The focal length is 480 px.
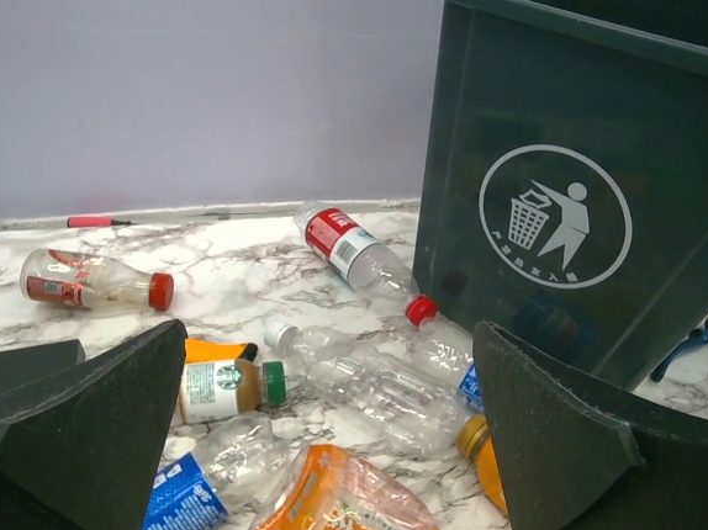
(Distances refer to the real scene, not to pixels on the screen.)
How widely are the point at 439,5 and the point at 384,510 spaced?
0.57 m

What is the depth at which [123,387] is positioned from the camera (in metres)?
0.11

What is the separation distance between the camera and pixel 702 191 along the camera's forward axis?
0.32m

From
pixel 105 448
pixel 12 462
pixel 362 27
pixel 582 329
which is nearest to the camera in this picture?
pixel 12 462

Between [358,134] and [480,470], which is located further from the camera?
[358,134]

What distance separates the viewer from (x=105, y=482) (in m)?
0.10

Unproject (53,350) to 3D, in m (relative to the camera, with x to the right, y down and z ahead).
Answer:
(-0.294, 0.084, 0.465)

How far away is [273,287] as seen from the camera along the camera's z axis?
593 millimetres

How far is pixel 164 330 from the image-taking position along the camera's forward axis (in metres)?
0.13

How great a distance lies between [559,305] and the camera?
17.45 inches

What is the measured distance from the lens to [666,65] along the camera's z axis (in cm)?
29.3

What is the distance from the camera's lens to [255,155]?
27.24 inches

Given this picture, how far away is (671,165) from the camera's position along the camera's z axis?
32.0cm

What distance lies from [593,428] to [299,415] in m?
0.42

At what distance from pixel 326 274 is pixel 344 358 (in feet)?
0.49

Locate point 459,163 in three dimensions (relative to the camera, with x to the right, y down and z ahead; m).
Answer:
(0.097, -0.093, 0.445)

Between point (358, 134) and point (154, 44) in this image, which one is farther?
point (358, 134)

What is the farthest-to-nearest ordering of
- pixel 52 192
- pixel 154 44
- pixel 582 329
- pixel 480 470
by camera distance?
pixel 52 192, pixel 154 44, pixel 582 329, pixel 480 470

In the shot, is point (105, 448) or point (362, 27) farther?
point (362, 27)

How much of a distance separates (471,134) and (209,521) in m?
0.38

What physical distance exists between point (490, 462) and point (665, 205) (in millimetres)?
241

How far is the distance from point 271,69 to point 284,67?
1.6 cm

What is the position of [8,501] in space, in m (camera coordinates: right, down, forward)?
(-0.052, 0.036, 0.072)
